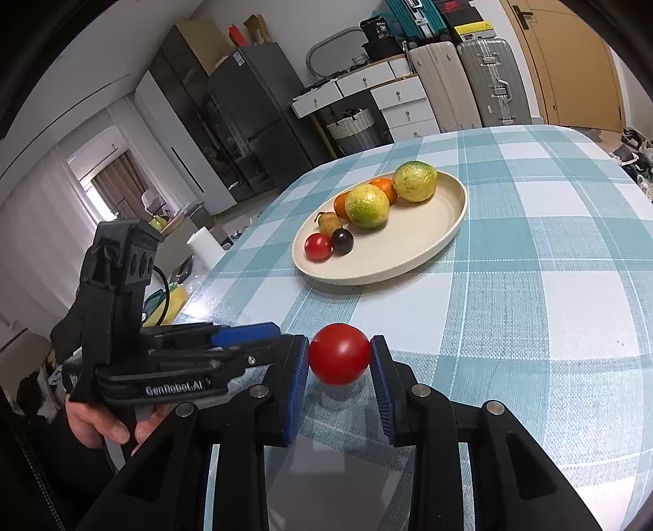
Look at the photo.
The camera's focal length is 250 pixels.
From the point at (498, 329) to the red tomato seen at (338, 353) it is 108 mm.
The point at (293, 271) appears at a camera distance of 302 mm.
Along the camera's viewing axis, the red tomato seen at (338, 353) is 109 mm out.
The estimated depth of the point at (454, 255) from the camera is 199 mm.
The distance separating the point at (503, 206) and the point at (293, 271) is roughly 252 mm.
Along the camera's viewing axis, the point at (343, 71) is 1329 mm out.
Comparing how far the point at (419, 142) and the point at (454, 355) are from the camera, the farther is the point at (419, 142).
